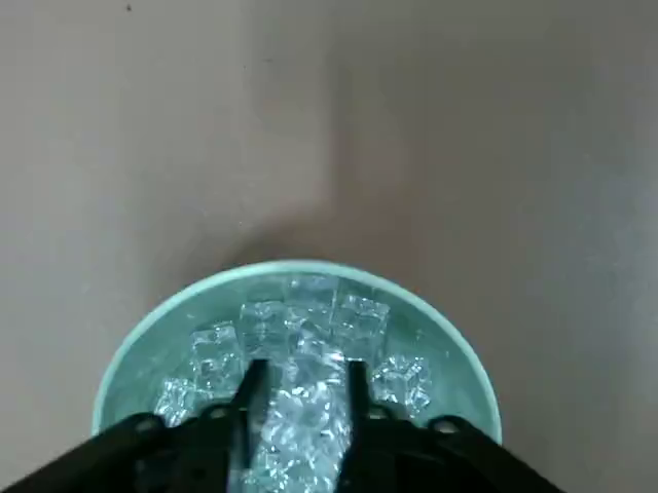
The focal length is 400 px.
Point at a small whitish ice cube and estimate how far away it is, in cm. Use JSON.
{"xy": [218, 367], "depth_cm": 15.7}
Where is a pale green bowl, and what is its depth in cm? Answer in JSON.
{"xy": [149, 353], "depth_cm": 14.1}
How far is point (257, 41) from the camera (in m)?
0.15
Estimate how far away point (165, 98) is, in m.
0.16
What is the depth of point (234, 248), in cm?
17.1
